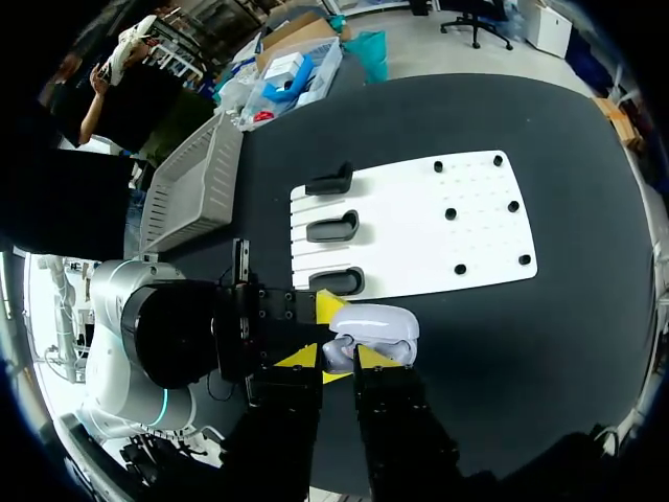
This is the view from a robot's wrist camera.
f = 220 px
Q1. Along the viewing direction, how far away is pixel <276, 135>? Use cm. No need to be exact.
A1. The camera is 35cm from pixel <276, 135>.

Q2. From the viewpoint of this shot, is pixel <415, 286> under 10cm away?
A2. No.

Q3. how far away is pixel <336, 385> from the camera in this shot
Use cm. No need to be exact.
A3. About 25cm from the camera.

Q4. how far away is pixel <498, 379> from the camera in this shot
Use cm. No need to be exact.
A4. Its depth is about 18cm.

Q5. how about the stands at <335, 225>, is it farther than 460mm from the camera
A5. No.

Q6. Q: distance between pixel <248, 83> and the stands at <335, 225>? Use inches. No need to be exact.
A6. Somewhere around 27in.

